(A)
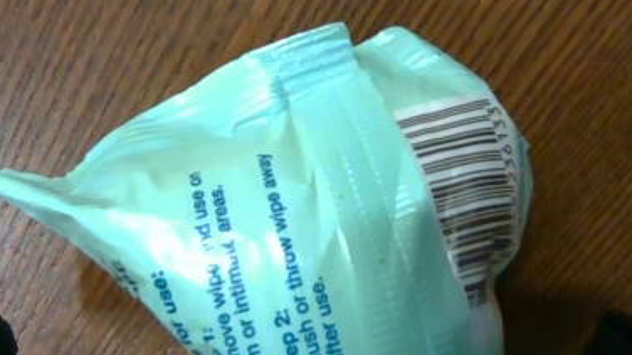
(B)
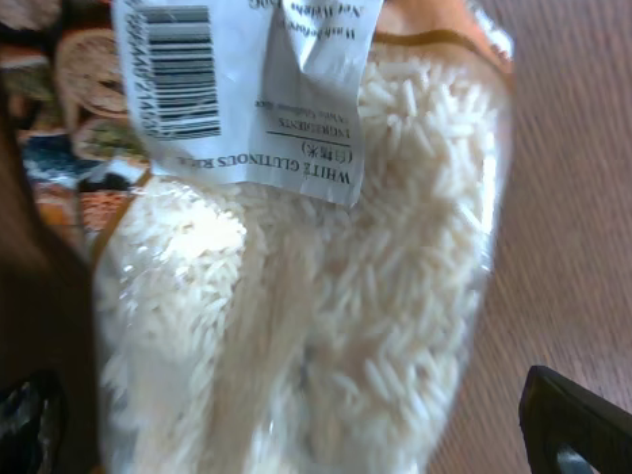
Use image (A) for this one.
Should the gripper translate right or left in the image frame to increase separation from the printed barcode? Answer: Left.
